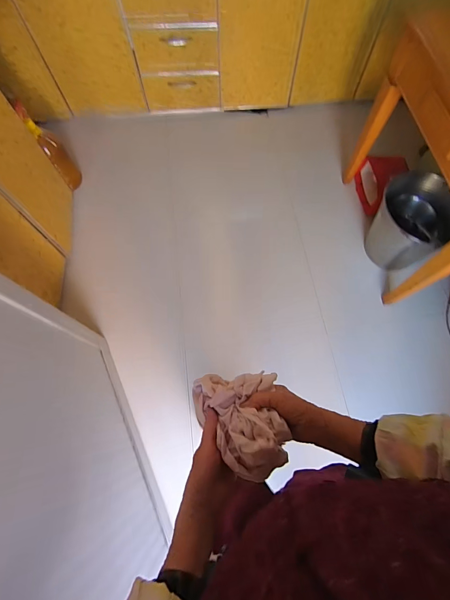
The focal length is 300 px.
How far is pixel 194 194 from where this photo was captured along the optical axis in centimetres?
160.5

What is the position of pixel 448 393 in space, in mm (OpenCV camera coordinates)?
(1011, 421, 1275)

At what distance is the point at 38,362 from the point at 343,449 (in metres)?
0.720

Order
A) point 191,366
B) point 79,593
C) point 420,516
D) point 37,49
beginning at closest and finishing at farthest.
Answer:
1. point 420,516
2. point 79,593
3. point 191,366
4. point 37,49

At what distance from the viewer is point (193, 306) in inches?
53.06

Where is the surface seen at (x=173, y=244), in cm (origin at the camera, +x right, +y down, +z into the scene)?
(-24.4, -27.3, 146.5)

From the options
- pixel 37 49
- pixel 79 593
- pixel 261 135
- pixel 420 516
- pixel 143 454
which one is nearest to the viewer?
pixel 420 516

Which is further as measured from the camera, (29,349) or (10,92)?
(10,92)

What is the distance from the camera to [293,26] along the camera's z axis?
4.799 ft

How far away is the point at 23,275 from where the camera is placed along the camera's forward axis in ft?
3.737

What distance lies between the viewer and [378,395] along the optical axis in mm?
1578

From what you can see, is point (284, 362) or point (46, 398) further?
point (284, 362)

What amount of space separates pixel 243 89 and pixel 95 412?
6.164 feet

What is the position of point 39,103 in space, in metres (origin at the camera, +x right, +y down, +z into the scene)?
(-0.975, -1.047, 1.637)

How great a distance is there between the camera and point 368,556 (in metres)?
0.179

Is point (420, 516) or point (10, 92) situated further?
point (10, 92)

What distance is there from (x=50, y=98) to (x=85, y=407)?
5.378ft

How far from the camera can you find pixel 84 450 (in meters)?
0.840

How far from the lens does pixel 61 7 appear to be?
51.60 inches

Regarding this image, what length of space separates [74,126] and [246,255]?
4.362ft

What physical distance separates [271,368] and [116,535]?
0.798m

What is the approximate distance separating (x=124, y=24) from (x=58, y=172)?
760mm

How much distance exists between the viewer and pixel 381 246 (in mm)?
1330
